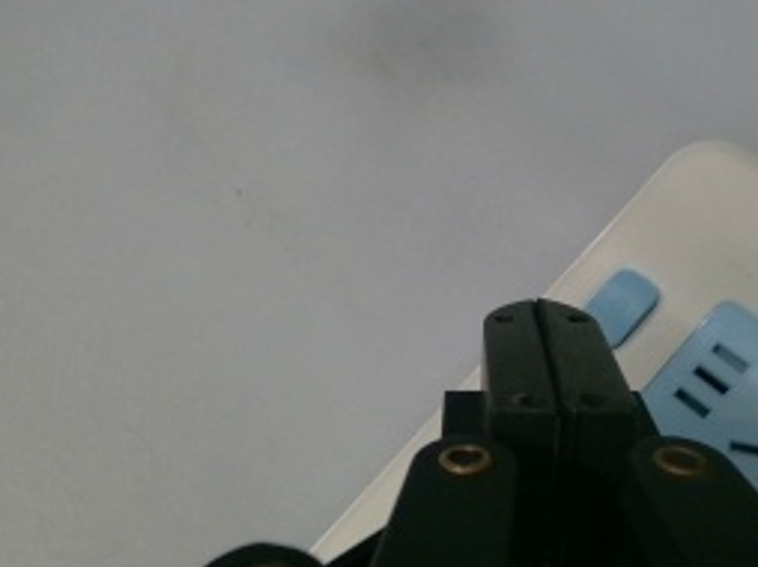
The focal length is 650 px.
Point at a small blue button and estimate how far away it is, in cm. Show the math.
Location: (628, 305)
Edge pixels: (601, 289), (640, 321)
Apparent span = √((640 - 601)² + (321 - 289)²) = 50 px
Physical span ≈ 1.1 cm
Depth = focal length · physical span / apparent span = 650 · 1.1 / 50 = 14.3 cm
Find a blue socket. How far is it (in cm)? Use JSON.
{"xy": [750, 392], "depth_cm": 13.2}
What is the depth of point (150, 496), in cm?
18.1
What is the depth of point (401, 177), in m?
0.198
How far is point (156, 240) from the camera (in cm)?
21.3
